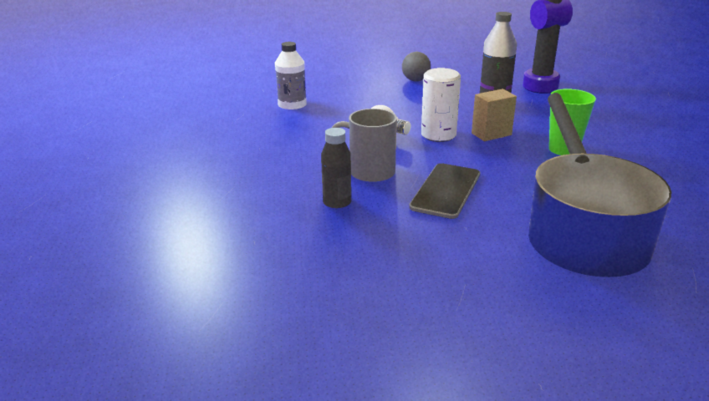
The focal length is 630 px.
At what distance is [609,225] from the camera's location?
77.5 centimetres

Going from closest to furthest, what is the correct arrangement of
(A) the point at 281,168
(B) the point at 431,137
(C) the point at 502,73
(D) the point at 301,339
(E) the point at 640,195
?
(D) the point at 301,339 → (E) the point at 640,195 → (A) the point at 281,168 → (B) the point at 431,137 → (C) the point at 502,73

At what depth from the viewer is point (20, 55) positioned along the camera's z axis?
5.439ft

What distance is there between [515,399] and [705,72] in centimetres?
118.7

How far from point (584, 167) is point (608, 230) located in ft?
0.54

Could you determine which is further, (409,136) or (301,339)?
(409,136)

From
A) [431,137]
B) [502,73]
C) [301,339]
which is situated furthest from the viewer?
[502,73]

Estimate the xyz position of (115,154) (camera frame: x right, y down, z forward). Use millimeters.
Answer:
(-430, -82, 1140)

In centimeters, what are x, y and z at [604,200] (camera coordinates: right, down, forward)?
(36.9, -0.1, 93.3)

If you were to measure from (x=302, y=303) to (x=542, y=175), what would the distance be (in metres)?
0.38

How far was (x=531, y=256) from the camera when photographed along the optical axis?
2.814ft

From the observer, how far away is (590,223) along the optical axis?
782mm

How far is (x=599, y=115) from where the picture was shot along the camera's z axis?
1.27 meters

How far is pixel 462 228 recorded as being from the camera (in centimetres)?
91.9

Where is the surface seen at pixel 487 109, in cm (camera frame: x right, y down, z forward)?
(24.0, -16.3, 114.0)

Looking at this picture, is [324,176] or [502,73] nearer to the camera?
[324,176]

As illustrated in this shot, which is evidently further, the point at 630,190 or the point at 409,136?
the point at 409,136

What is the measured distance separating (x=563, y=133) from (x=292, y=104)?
1.890 ft

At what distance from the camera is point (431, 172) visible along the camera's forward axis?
1.05 metres

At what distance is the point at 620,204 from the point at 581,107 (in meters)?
0.21

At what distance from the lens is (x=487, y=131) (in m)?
1.16

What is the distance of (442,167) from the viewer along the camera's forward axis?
106.7cm

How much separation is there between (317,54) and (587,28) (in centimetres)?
79.5
